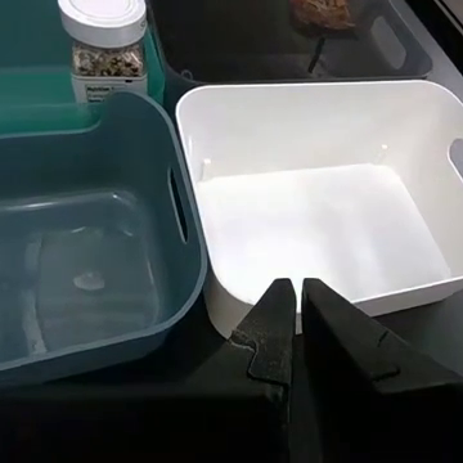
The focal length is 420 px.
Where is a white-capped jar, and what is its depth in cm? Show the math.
Position in the image: (106, 23)
Edge pixels: (72, 51), (143, 51)
Apparent size = 143 − 72 = 71 px
True size ≈ 3.7 cm
Depth = focal length × true size / apparent size = 420 × 3.7 / 71 = 21.9 cm
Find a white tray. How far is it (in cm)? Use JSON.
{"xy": [337, 199], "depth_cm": 32.0}
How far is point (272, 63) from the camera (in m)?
0.40
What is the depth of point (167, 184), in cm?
23.0
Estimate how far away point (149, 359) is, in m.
0.23
